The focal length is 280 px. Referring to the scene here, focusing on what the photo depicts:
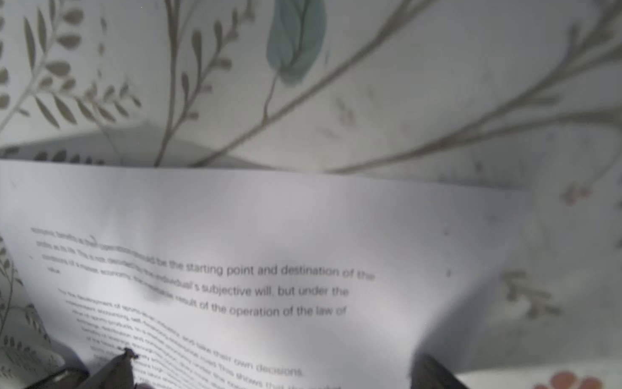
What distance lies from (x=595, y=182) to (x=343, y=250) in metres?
0.058

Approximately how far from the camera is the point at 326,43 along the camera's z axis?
0.235 ft

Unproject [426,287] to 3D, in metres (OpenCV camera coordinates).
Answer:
(0.033, 0.026, 0.088)

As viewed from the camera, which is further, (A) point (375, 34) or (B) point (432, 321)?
(B) point (432, 321)

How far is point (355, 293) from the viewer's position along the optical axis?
0.093 m

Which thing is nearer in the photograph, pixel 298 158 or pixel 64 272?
pixel 298 158

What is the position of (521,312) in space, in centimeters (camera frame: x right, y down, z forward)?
(5.7, 3.1, 8.5)

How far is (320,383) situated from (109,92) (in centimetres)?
12.4

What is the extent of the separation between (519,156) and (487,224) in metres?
0.017

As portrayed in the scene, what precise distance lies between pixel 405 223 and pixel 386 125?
1.01 inches

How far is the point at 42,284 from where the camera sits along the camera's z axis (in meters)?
0.128

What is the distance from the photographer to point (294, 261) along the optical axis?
0.305 ft

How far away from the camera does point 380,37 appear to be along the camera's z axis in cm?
6.9

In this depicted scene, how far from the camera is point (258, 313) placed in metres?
0.103

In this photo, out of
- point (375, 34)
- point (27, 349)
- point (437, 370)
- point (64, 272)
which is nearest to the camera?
point (375, 34)

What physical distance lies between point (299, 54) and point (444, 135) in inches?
1.56

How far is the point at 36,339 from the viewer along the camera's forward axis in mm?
148

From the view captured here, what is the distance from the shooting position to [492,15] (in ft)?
0.214

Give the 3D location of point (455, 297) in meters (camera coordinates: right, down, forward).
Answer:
(0.041, 0.028, 0.087)

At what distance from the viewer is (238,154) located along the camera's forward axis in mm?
85

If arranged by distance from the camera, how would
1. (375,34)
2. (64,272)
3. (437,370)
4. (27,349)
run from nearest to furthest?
(375,34) → (437,370) → (64,272) → (27,349)

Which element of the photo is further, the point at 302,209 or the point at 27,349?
the point at 27,349

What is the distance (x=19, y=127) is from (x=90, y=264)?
0.059 metres
